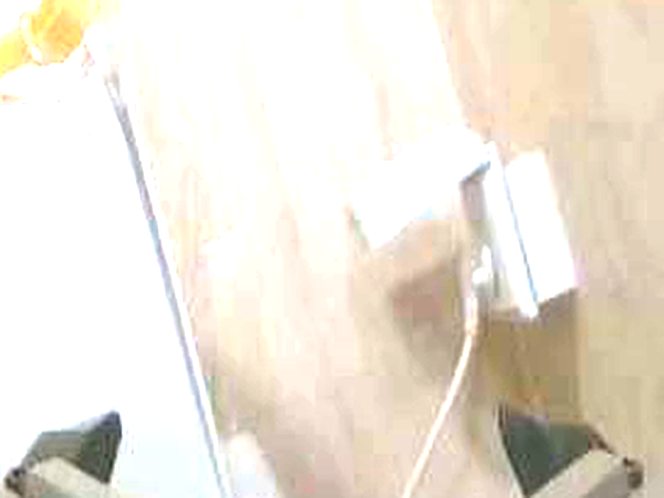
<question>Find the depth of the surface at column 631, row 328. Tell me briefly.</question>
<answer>Approximately 54.9cm.</answer>
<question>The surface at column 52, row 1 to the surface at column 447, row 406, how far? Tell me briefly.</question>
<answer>Roughly 48.0cm.</answer>
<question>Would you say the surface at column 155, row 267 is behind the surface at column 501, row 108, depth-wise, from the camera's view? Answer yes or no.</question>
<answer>no</answer>
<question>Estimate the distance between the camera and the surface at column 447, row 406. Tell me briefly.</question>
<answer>74.6cm or so.</answer>
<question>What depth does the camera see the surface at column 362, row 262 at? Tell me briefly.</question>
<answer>Depth: 77.3cm.</answer>
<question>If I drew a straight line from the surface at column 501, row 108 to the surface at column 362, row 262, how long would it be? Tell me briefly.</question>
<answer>Around 17.5cm, point to point.</answer>
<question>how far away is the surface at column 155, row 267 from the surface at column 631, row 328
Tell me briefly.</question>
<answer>Straight line: 33.6cm.</answer>
